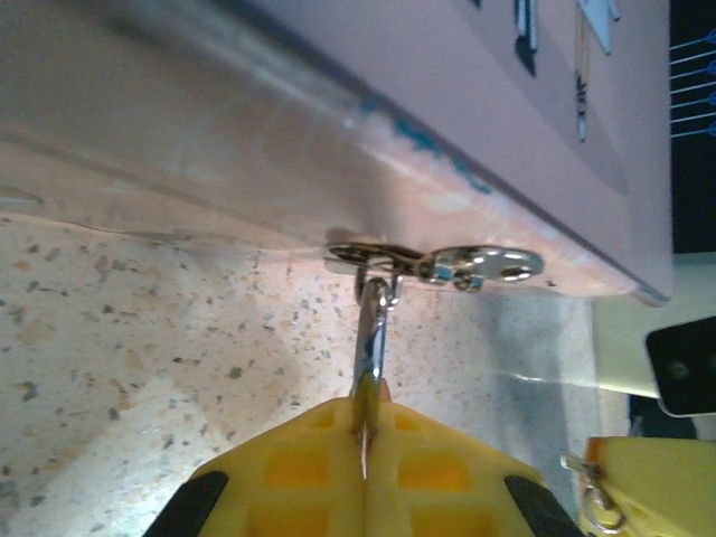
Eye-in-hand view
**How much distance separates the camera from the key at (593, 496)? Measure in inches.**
5 inches

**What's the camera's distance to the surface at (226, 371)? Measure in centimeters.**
12 centimeters

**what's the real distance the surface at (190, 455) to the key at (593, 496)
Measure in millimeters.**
124 millimeters

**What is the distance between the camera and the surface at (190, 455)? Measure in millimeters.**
107 millimeters

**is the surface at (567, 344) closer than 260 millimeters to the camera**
no

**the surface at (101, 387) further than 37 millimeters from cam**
yes

